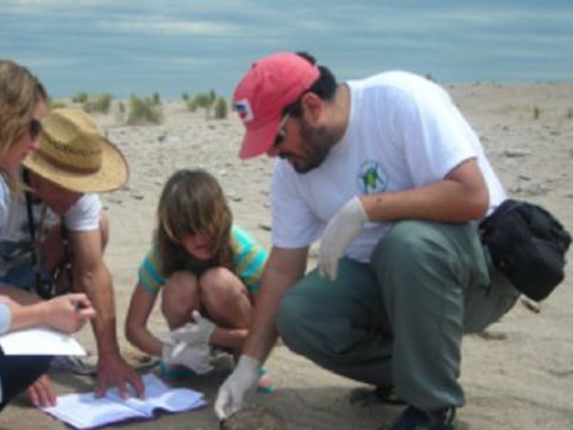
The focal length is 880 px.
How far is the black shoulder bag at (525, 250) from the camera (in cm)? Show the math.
Endpoints: (494, 208), (563, 280)
Actual size ≈ 30.1 cm
Size in the image = √((563 - 494)² + (280 - 208)²) = 100 px
Distance = focal length · actual size / size in the image = 880 · 30.1 / 100 = 264.9 cm
